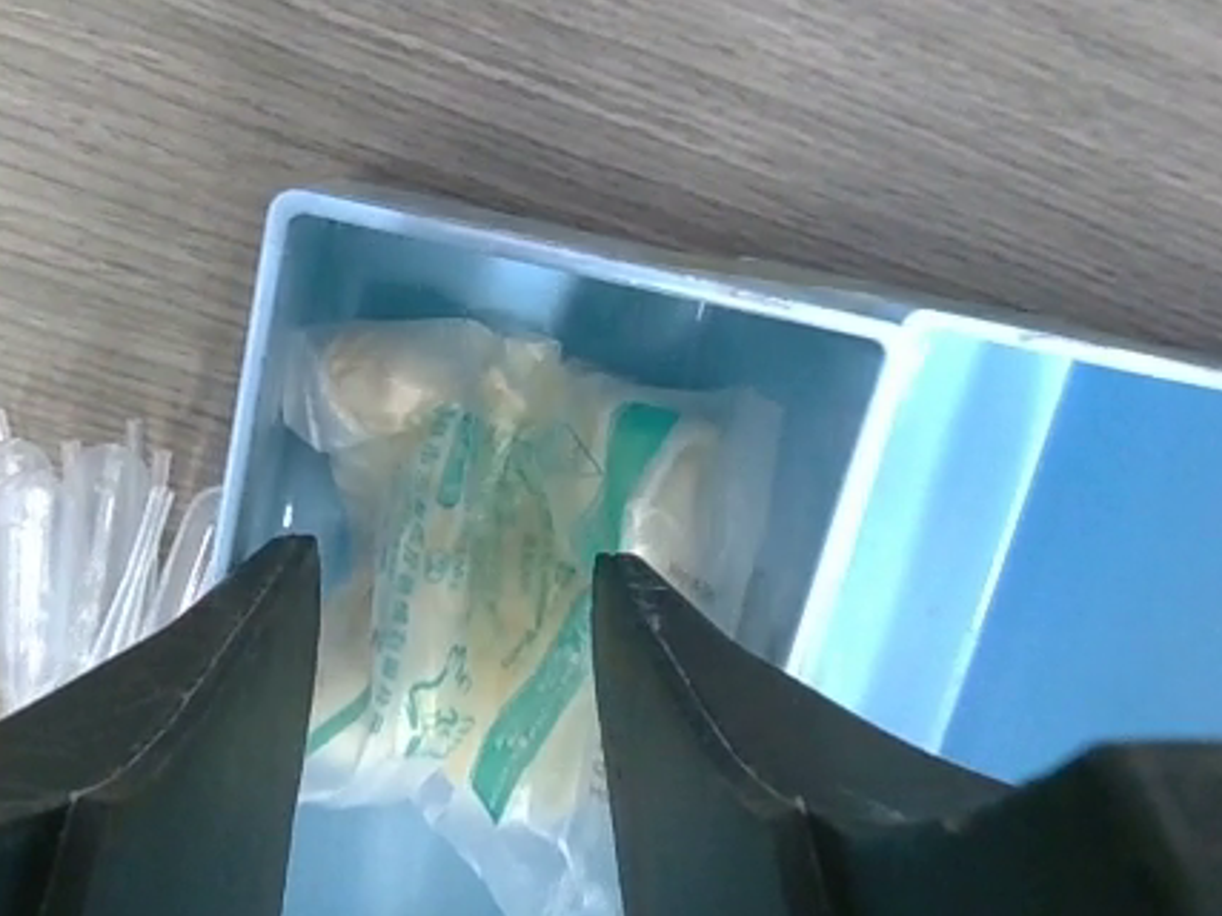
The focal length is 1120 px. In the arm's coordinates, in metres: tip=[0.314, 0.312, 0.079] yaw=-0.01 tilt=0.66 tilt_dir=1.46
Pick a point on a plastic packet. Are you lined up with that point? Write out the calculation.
Plastic packet: pixel (496, 462)
Where the gripper would land if it went straight down: (443, 542)
Gap right in the picture ~ 0.008 m
Gap up in the picture ~ 0.011 m
Picture right, in the arm's axes = (cos(yaw), sin(yaw)) = (cos(-0.01), sin(-0.01)) = (1.000, -0.010)
Picture up, in the arm's axes = (-sin(yaw), cos(yaw)) = (0.010, 1.000)
Move = gap right * picture right + gap up * picture up = 0.008 * (1.000, -0.010) + 0.011 * (0.010, 1.000) = (0.008, 0.011) m
Goal = tip + move = (0.314, 0.312) + (0.008, 0.011) = (0.322, 0.323) m
Length of the move = sqrt(0.008**2 + 0.011**2) = 0.014 m
Lined up (within 0.02 m)? 0.014 < 0.02, so yes
